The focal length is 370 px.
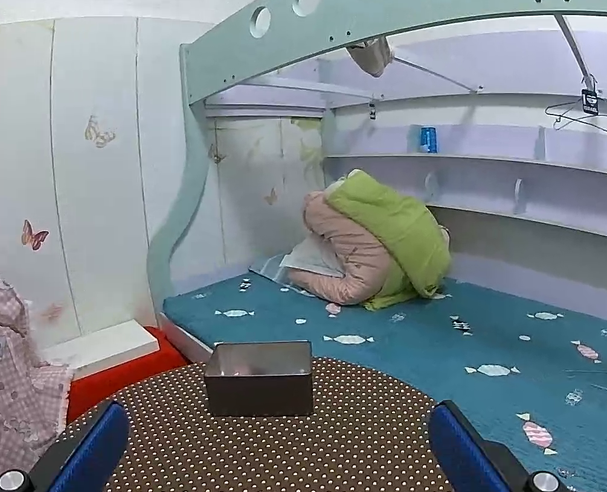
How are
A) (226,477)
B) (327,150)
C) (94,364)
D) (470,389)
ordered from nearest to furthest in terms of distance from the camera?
(226,477) → (470,389) → (94,364) → (327,150)

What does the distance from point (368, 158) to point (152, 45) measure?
127.6 centimetres

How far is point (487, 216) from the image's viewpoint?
1.602 m

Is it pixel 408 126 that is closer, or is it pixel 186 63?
pixel 186 63

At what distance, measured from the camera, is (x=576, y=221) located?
49.01 inches

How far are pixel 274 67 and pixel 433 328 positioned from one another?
3.497ft

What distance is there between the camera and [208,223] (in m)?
1.801

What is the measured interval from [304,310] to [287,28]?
1070 mm

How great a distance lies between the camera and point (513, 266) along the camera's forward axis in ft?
5.030

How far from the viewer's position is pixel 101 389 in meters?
1.166

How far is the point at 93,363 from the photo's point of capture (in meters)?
1.188

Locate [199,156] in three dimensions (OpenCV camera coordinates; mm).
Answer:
(-488, -440, 1708)

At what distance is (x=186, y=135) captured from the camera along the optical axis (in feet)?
5.446

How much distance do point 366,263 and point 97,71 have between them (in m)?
1.426

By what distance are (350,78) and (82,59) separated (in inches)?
56.53

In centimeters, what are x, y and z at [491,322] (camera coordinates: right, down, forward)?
(73.8, 27.2, 129.6)

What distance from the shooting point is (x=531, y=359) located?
101.3 centimetres

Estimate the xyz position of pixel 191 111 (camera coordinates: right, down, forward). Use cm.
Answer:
(-51.1, -65.2, 162.9)

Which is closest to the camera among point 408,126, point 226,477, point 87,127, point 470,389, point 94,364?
point 226,477

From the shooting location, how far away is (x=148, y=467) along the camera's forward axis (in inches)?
14.11

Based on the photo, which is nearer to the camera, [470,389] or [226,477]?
[226,477]

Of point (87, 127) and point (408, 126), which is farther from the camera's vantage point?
point (408, 126)

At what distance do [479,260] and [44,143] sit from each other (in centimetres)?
201.8
